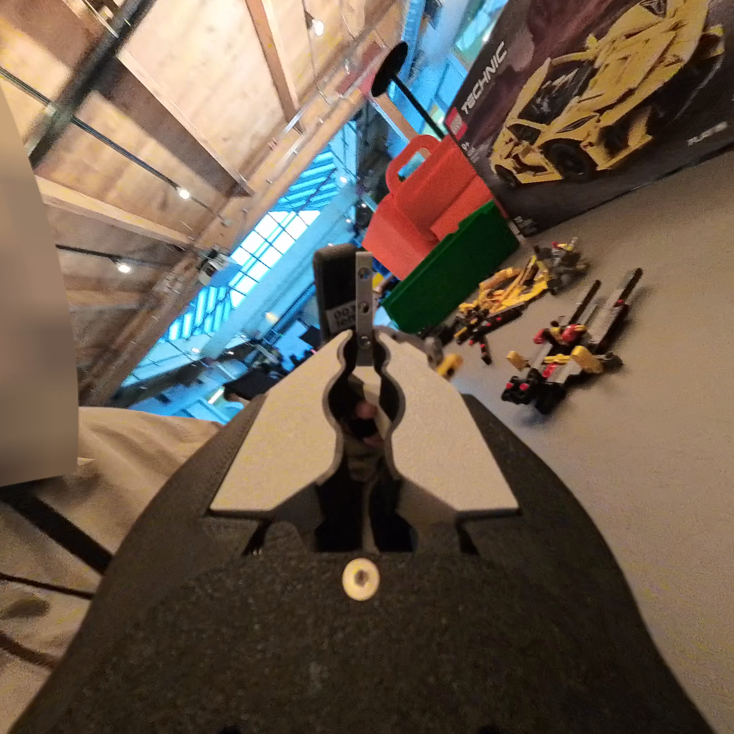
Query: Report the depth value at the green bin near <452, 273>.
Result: The green bin near <452, 273> has a depth from the camera of 60.0cm.
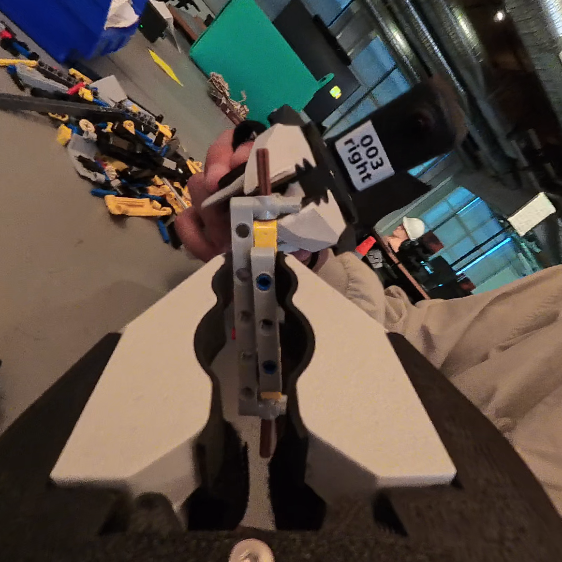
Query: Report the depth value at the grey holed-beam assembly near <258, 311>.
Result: The grey holed-beam assembly near <258, 311> has a depth from the camera of 13.5cm.
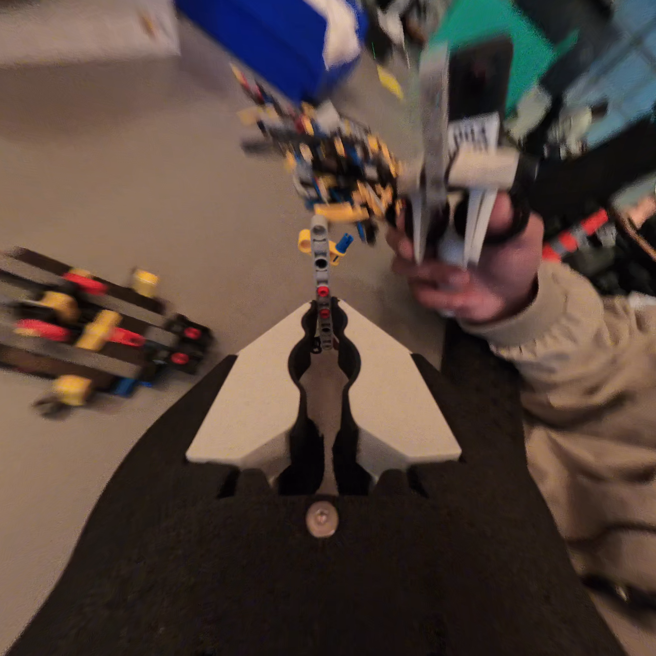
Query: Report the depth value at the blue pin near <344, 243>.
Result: The blue pin near <344, 243> has a depth from the camera of 12.9cm.
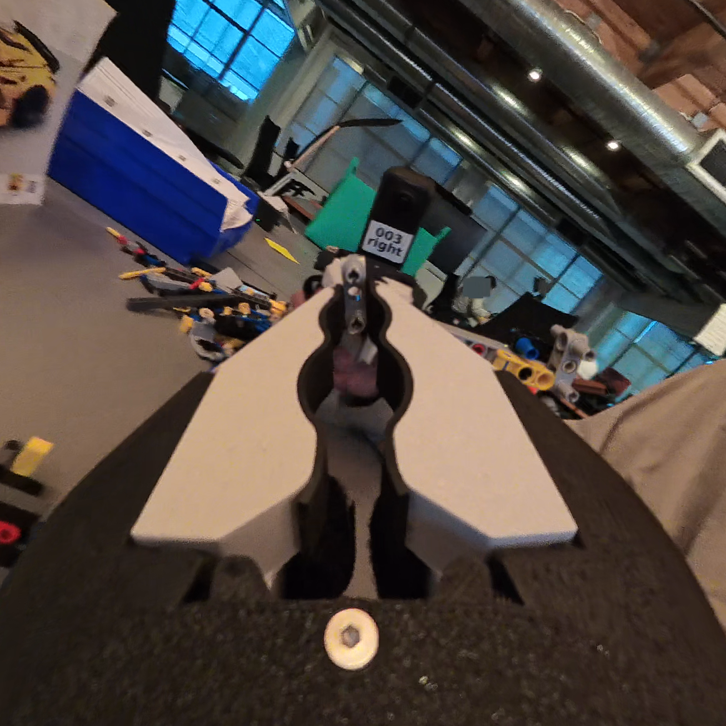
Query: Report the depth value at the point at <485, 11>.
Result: The point at <485, 11> has a depth from the camera of 316.2cm.
